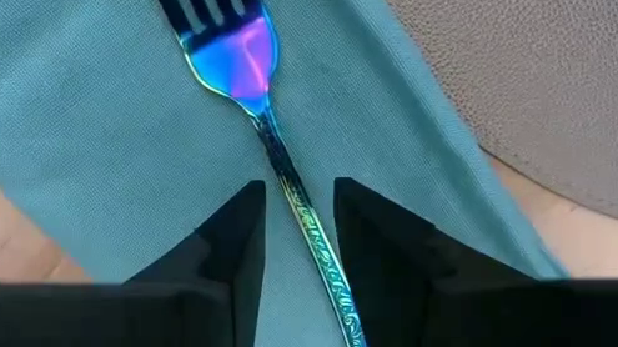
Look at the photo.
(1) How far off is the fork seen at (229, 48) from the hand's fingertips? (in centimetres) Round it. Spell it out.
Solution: five centimetres
